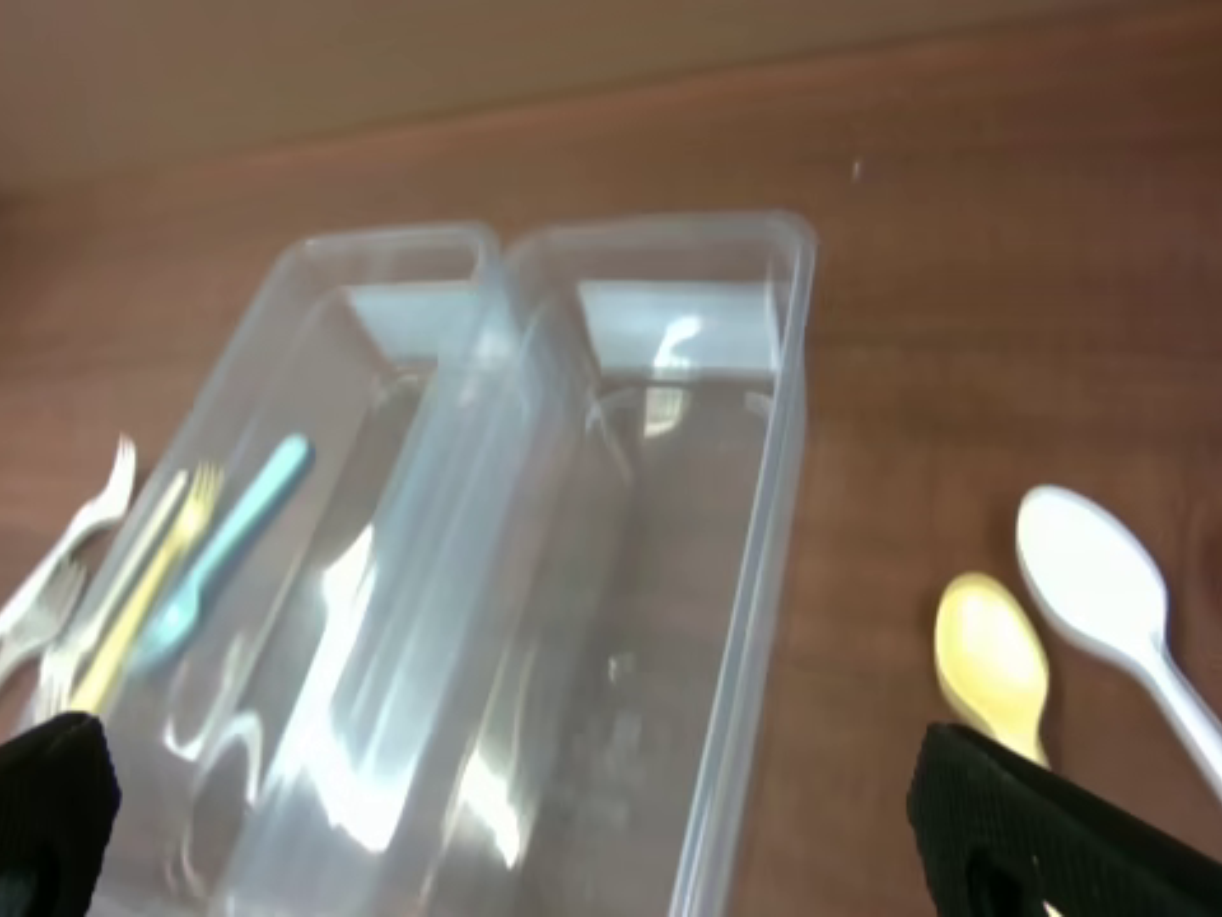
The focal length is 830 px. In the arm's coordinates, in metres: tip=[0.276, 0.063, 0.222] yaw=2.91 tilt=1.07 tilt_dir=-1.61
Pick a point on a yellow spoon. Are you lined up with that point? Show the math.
Yellow spoon: at (991, 655)
Where the gripper would land if it went straight down: below the picture
Offset right in the picture: about 0.097 m
Offset up in the picture: about 0.084 m
Picture right, in the arm's axes = (cos(yaw), sin(yaw)) = (cos(2.91), sin(2.91)) = (-0.973, 0.230)
Picture up, in the arm's axes = (-sin(yaw), cos(yaw)) = (-0.230, -0.973)
Move = offset right * picture right + offset up * picture up = 0.097 * (-0.973, 0.230) + 0.084 * (-0.230, -0.973) = (-0.114, -0.059) m
Goal = tip + move = (0.276, 0.063) + (-0.114, -0.059) = (0.162, 0.004) m
Length of the move = sqrt((-0.114)^2 + (-0.059)^2) = 0.128 m
Lined up (within 0.02 m)? 0.128 >= 0.02, so no
